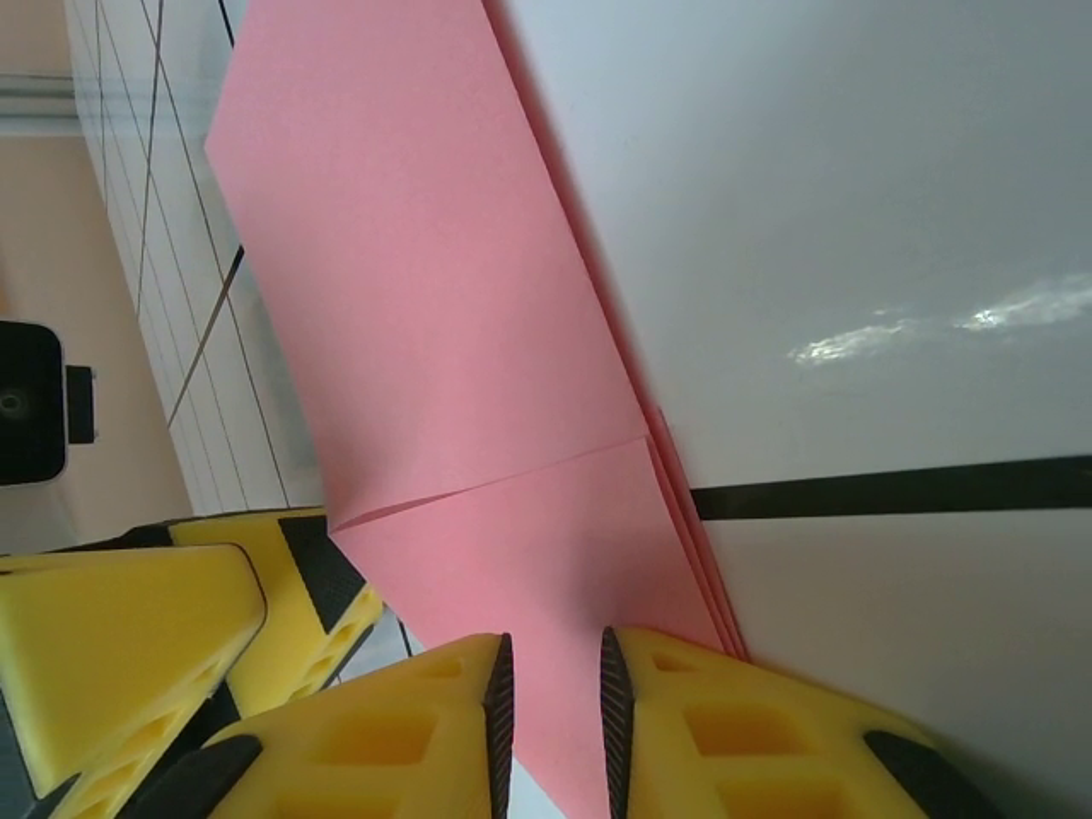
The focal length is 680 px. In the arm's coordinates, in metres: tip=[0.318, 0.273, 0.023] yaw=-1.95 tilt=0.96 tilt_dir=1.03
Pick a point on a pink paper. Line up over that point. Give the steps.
Pink paper: pixel (558, 553)
Where the gripper would land: (607, 642)
Gap right in the picture ≈ -0.011 m
Gap up in the picture ≈ 0.011 m
Picture right, in the arm's axes = (cos(yaw), sin(yaw)) = (cos(-1.95), sin(-1.95)) = (-0.370, -0.929)
Picture up, in the arm's axes = (-sin(yaw), cos(yaw)) = (0.929, -0.370)
Move = gap right × picture right + gap up × picture up = -0.011 × (-0.370, -0.929) + 0.011 × (0.929, -0.370) = (0.014, 0.006) m
Target = tip + move = (0.318, 0.273) + (0.014, 0.006) = (0.332, 0.279) m
Length of the move = √(0.014² + 0.006²) = 0.015 m
Lined up to begin with (within 0.02 m)? 0.015 < 0.02, so yes
